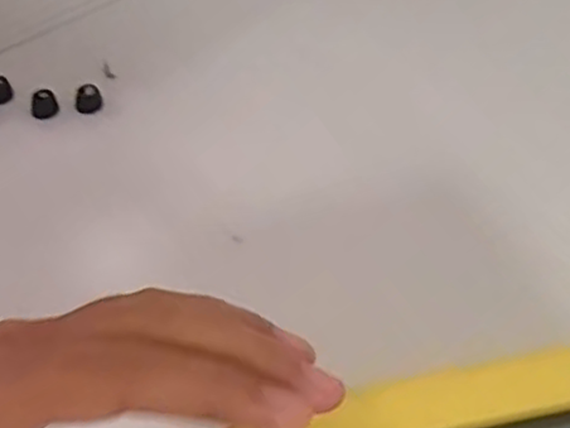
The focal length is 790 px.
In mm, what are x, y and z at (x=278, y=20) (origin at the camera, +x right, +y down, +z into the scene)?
(-6, -154, 631)

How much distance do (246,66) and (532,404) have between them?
0.41m

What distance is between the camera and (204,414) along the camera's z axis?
0.17 meters

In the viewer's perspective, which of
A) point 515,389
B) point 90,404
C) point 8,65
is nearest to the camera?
point 90,404

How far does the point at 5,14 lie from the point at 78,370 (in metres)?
0.45

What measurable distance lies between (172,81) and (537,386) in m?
0.38

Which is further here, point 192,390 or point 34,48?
point 34,48

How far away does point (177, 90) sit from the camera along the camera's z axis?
0.54 m

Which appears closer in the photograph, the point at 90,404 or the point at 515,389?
the point at 90,404

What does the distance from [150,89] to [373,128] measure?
16.9 centimetres

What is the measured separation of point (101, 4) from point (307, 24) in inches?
6.59

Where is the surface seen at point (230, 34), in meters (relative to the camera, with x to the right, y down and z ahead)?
(-0.041, -0.133, 0.582)

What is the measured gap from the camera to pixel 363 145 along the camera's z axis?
22.74 inches

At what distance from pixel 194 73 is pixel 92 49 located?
130mm

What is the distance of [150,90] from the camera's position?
53.2 cm

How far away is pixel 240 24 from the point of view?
60.0 cm

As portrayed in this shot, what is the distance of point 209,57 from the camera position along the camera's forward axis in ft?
1.83

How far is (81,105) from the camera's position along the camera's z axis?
1.689 feet

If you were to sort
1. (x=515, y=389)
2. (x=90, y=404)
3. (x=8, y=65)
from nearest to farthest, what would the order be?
(x=90, y=404)
(x=515, y=389)
(x=8, y=65)

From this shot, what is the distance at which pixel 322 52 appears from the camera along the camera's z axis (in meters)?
0.63

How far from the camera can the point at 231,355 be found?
17.8 centimetres

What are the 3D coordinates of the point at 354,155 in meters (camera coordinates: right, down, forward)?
(0.048, -0.041, 0.570)
